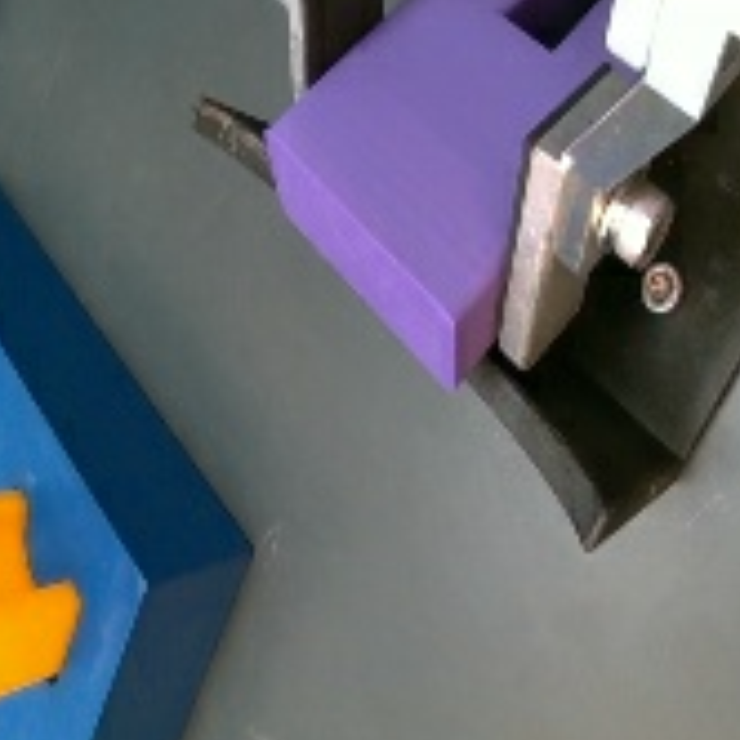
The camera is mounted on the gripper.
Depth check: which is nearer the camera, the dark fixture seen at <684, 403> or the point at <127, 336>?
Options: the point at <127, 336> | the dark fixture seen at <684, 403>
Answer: the dark fixture seen at <684, 403>
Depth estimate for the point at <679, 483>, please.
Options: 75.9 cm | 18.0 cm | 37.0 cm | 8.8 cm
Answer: 18.0 cm
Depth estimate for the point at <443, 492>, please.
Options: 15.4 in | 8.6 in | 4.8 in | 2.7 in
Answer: 8.6 in
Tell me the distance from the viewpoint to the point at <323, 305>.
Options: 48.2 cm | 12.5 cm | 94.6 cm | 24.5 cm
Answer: 24.5 cm
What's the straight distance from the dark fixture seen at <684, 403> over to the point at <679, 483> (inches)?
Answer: 0.7 in
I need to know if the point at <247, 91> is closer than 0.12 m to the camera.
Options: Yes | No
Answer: No
